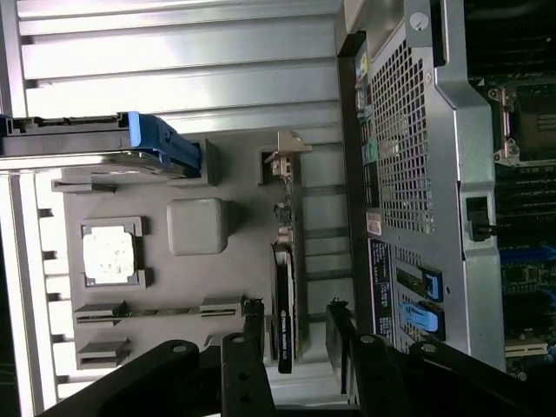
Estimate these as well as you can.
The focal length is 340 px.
Could you estimate how far the point at <94, 314> is from the camera?
Approx. 0.289 m.
What's the distance from my viewpoint to the point at <62, 261>?
Approx. 0.319 m.
How far off is the point at <314, 76> from whoever took this picture?
Approx. 0.313 m.
